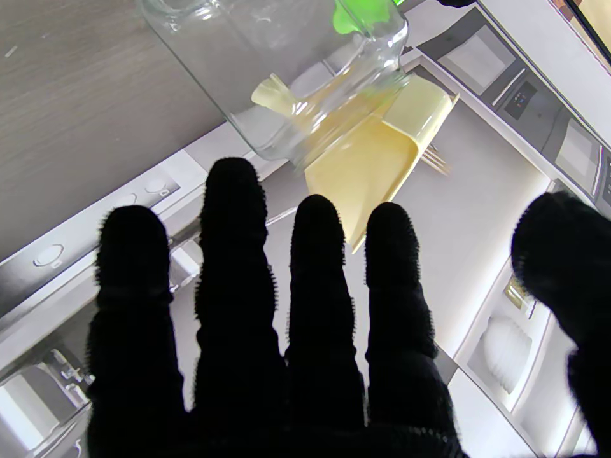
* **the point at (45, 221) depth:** 14.6 in.
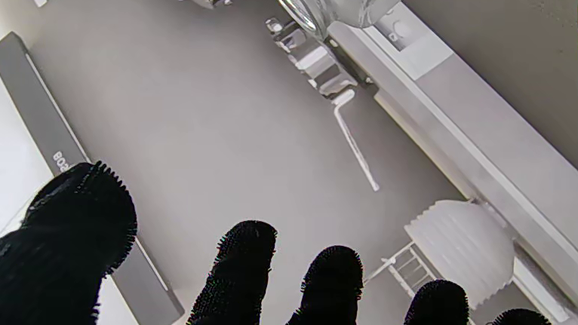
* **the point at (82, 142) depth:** 21.4 in.
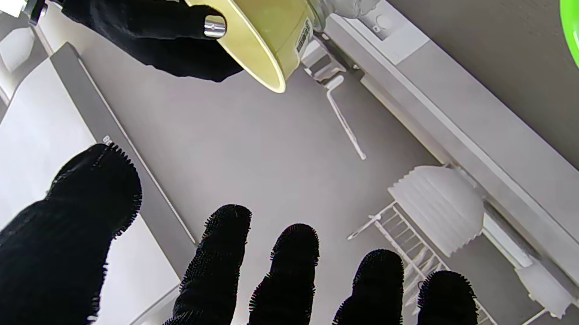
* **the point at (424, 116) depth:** 18.0 in.
